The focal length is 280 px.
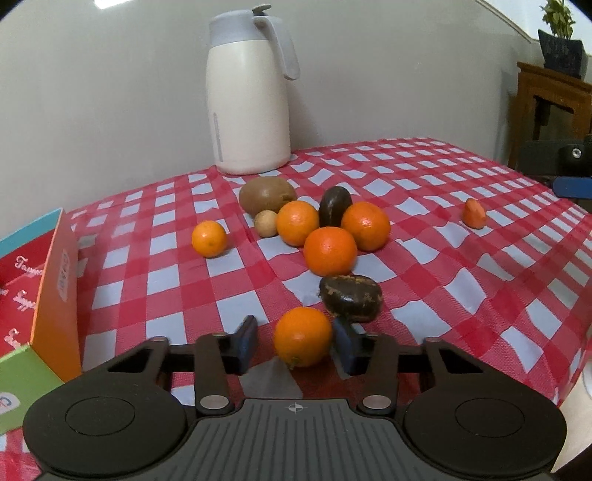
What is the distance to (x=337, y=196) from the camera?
23.3 cm

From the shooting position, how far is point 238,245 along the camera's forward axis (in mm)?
246

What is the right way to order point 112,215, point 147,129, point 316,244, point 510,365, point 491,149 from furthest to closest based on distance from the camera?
point 491,149, point 147,129, point 112,215, point 316,244, point 510,365

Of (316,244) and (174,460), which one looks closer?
(174,460)

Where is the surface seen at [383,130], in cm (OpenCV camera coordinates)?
(20.9, -29.9, 59.1)

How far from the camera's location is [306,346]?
12.4 cm

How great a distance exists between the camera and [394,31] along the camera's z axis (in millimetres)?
456

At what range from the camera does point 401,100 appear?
563 millimetres

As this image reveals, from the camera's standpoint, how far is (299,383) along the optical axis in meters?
0.14

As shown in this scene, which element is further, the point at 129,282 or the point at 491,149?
the point at 491,149

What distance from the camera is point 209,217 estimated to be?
298 millimetres

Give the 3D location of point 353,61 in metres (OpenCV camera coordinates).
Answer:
(0.123, -0.412, 0.475)

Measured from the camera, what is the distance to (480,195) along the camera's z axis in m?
0.32

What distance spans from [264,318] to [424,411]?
133mm

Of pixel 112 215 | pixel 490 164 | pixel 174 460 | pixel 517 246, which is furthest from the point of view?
pixel 490 164

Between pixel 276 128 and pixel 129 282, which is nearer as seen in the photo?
pixel 129 282

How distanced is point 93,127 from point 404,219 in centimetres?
51.7

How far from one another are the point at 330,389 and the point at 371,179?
0.29 metres

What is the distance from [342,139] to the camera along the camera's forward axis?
56.5 centimetres

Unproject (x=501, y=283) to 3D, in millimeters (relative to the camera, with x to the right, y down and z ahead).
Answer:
(164, 22, 175)

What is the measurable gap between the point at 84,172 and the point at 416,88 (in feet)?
2.53

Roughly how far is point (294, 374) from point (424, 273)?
12.6 centimetres

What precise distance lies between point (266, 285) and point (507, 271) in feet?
0.67
